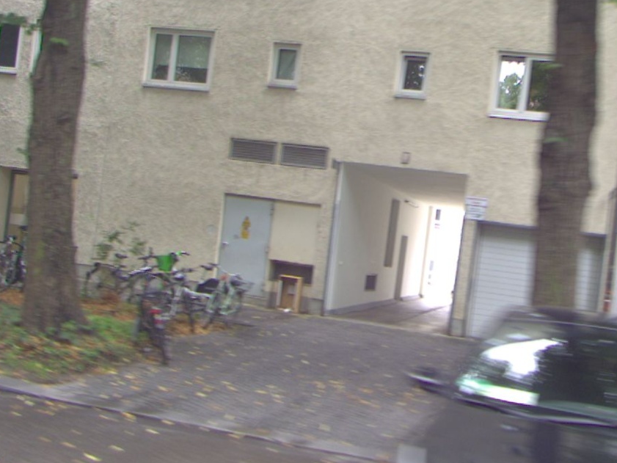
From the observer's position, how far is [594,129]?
282 inches

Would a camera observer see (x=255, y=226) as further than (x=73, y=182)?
Yes

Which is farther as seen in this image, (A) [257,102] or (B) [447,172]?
(A) [257,102]

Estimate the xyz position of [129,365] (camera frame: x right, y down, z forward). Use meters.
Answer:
(-2.09, 1.54, 8.88)

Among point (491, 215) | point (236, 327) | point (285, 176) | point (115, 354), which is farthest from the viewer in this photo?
point (285, 176)

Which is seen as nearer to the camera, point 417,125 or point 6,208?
point 417,125

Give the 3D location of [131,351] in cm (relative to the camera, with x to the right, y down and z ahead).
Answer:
(-220, 148, 948)

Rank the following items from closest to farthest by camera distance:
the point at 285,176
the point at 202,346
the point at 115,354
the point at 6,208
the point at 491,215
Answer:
the point at 115,354
the point at 202,346
the point at 491,215
the point at 285,176
the point at 6,208

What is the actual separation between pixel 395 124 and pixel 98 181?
7.64 m

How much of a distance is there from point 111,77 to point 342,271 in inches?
290

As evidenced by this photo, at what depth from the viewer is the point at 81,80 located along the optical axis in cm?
938

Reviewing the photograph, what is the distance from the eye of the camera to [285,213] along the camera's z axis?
56.7ft

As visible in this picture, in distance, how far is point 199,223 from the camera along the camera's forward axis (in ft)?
58.8

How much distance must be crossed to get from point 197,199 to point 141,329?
7982 millimetres

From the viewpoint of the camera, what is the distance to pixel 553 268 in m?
7.03

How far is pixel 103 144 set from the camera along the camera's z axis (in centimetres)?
1896

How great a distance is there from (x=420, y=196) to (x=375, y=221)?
3.42 metres

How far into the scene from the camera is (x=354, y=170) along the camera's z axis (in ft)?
57.9

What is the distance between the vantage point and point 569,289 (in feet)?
22.9

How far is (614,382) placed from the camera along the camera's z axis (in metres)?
5.06

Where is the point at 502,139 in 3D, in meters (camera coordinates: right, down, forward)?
(4.24, -1.93, 15.56)

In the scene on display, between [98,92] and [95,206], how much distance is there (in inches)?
107

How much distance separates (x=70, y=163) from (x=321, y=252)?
8327 mm
